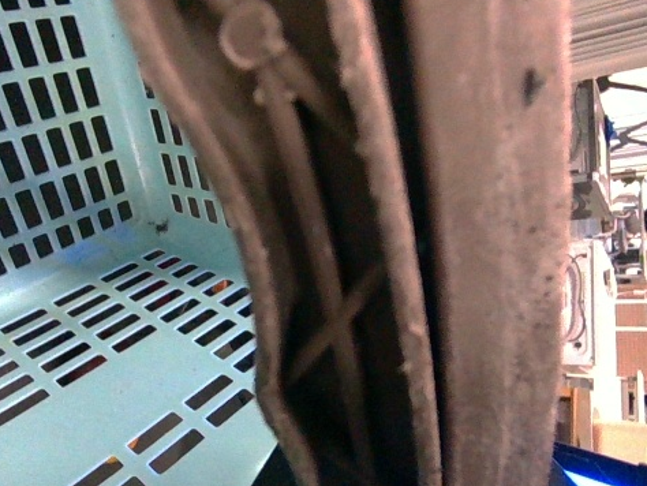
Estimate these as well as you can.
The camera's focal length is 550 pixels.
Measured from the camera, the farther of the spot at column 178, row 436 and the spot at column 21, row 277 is the spot at column 21, row 277.
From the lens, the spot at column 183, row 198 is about 0.341 m away.
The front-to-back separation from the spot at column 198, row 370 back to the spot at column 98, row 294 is 0.061 m.
